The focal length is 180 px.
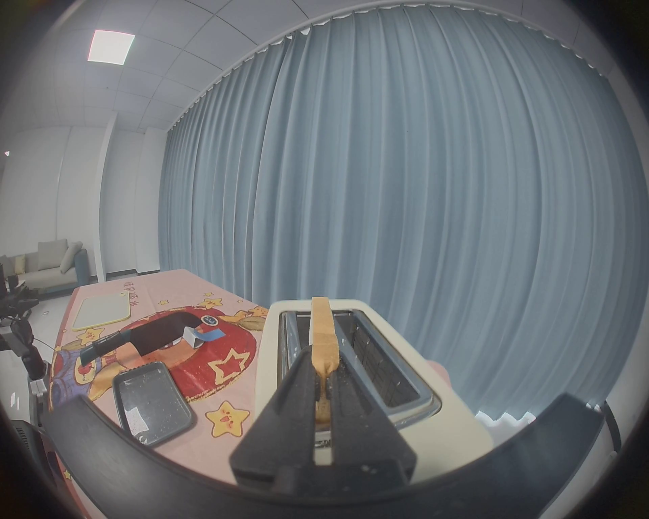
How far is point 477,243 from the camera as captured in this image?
615 mm

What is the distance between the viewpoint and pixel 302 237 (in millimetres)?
1017

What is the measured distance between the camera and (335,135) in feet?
2.789

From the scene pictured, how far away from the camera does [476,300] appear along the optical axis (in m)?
0.641

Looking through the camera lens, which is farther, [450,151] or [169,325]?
[450,151]

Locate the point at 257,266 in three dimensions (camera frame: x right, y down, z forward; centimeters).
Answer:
(-45.6, 5.1, 117.5)

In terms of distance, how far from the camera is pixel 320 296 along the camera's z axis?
1.013 m

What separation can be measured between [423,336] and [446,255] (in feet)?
1.386

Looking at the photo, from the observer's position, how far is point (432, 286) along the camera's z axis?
0.746 metres

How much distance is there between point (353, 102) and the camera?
2.484 ft

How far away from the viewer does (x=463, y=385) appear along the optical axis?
0.679m

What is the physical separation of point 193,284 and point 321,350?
771 mm

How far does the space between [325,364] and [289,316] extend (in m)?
0.119

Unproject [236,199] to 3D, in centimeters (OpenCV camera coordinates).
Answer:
(-67.3, -46.2, 124.1)

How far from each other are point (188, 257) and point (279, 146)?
69.24 inches

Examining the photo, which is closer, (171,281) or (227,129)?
(171,281)

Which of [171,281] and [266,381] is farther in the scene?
[171,281]
